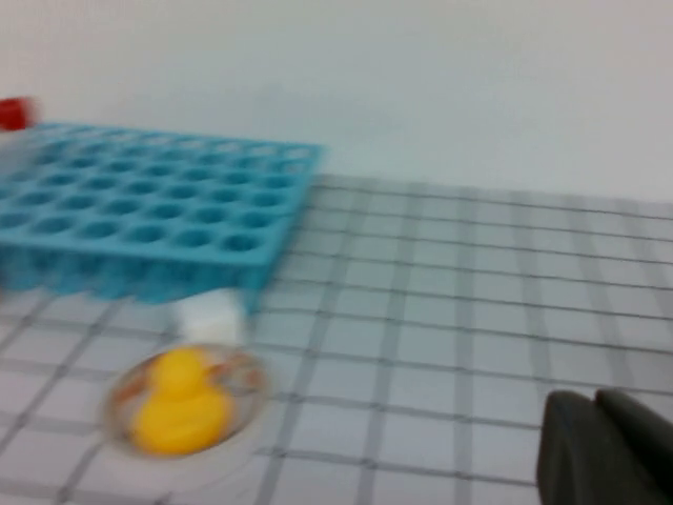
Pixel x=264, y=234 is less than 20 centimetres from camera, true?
No.
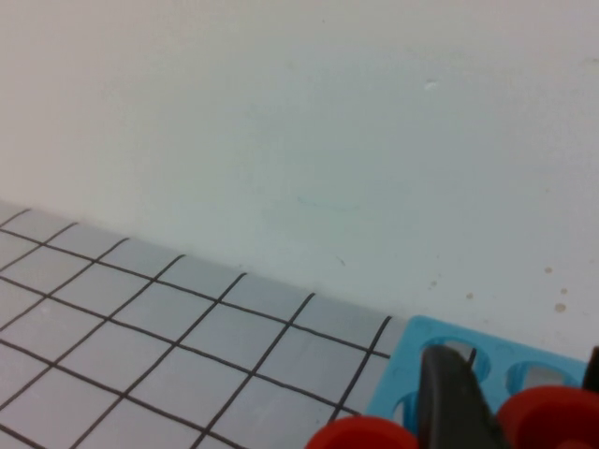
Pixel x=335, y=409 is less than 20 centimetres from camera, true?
No.
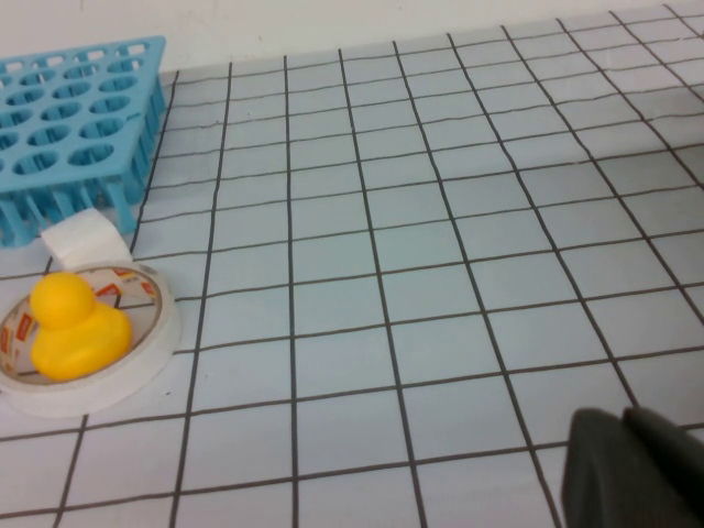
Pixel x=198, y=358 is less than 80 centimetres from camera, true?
Yes.
